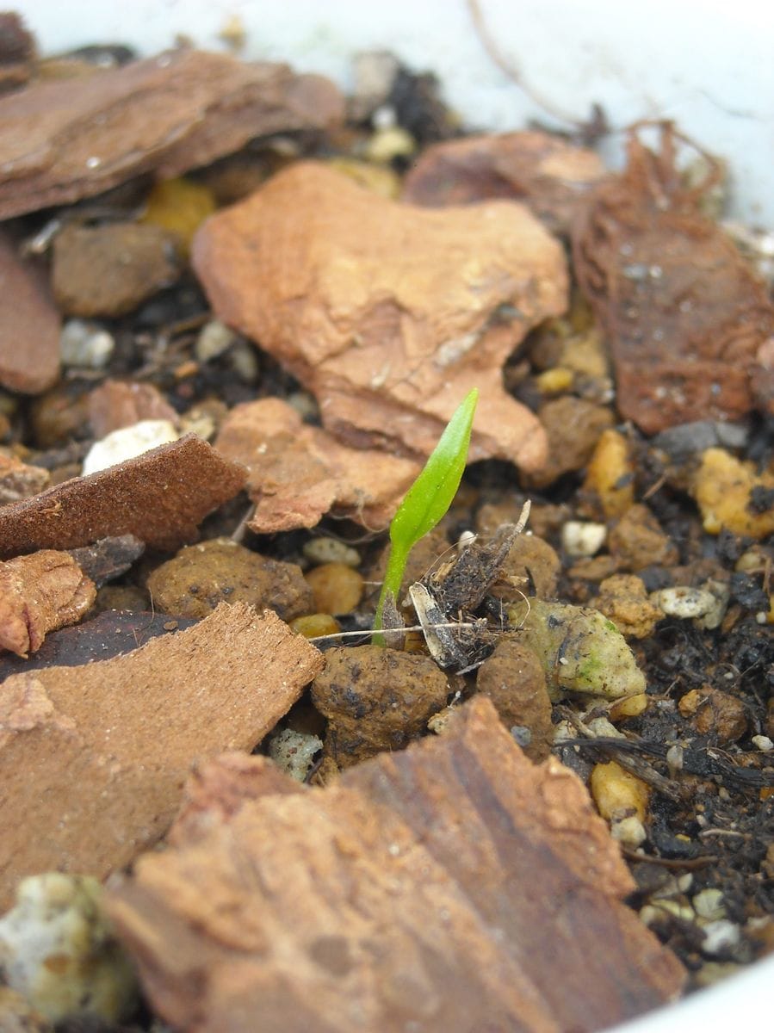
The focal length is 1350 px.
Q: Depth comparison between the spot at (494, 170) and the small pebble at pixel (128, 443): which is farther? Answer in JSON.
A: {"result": "spot at (494, 170)"}
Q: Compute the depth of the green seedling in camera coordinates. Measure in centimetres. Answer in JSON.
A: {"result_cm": 11.0}
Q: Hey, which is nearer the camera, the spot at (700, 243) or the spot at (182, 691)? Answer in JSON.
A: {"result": "spot at (182, 691)"}
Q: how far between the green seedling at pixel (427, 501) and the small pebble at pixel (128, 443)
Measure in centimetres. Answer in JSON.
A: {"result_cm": 3.4}
